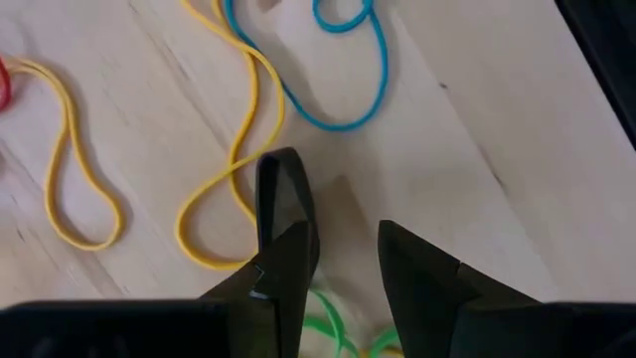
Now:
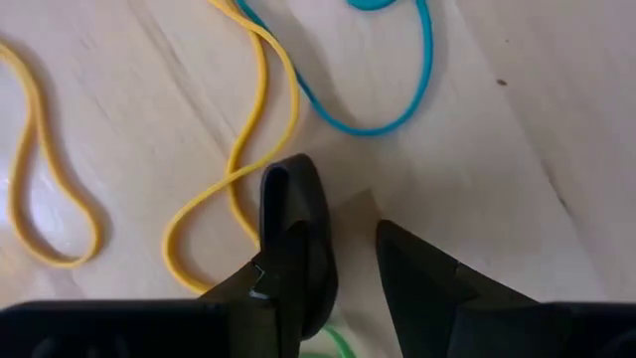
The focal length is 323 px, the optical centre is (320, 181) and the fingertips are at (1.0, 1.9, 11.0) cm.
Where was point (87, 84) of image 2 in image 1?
[112, 96]
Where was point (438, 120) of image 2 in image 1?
[396, 117]
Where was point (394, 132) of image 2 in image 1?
[360, 127]
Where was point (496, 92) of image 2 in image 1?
[439, 93]
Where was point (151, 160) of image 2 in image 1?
[165, 157]
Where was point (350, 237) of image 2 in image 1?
[332, 216]
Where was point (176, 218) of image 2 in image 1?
[186, 204]
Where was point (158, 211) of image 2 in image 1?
[171, 199]
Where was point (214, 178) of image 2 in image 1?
[217, 169]
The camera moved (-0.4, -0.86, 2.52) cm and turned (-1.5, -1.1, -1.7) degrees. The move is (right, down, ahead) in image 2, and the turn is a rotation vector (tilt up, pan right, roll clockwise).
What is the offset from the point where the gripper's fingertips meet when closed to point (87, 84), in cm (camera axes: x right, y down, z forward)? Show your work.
Match in image 1: (112, 96)
Lens distortion: small
Without the rotation = (112, 96) rotated by (1.5, 1.1, 1.7) degrees = (122, 82)
Disparity in x = 122 - 87 = 35 px
Pixels from centre = 122 - 320 = -198 px
Depth = (focal length * move right - pixels from centre * move ahead) / disparity = (323 * (-0.4) - (-198) * 2.52) / 35 = (-129.2 - (-498.96)) / 35 = 369.76 / 35 = 10.6 cm
Right of the camera = (x - centre x) * depth / focal length = (87 - 320) * 10.6 / 323 = -7.6 cm
Down from the camera = (y - centre y) * depth / focal length = (84 - 181) * 10.6 / 323 = -3.2 cm
From the fingertips = (right, down, depth) - fingertips = (-7.6, -3.2, 10.6) - (1.0, 1.9, 11.0) = (-8.6, -5.1, -0.4) cm
Between the fingers? no
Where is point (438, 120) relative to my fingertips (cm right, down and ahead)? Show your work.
Match in image 1: (396, 117)
Lens distortion: small
Without the rotation = (396, 117) rotated by (1.5, 1.1, 1.7) degrees = (405, 110)
Disparity in x = 405 - 438 = -33 px
Pixels from centre = 405 - 320 = 85 px
Depth = (focal length * move right - pixels from centre * move ahead) / disparity = (323 * (-0.4) - 85 * 2.52) / (-33) = (-129.2 - 214.2) / (-33) = -343.4 / (-33) = 10.4 cm
Right of the camera = (x - centre x) * depth / focal length = (438 - 320) * 10.4 / 323 = 3.8 cm
Down from the camera = (y - centre y) * depth / focal length = (120 - 181) * 10.4 / 323 = -2.0 cm
From the fingertips = (right, down, depth) - fingertips = (3.8, -2.0, 10.4) - (1.0, 1.9, 11.0) = (2.8, -3.9, -0.6) cm
Between the fingers? no
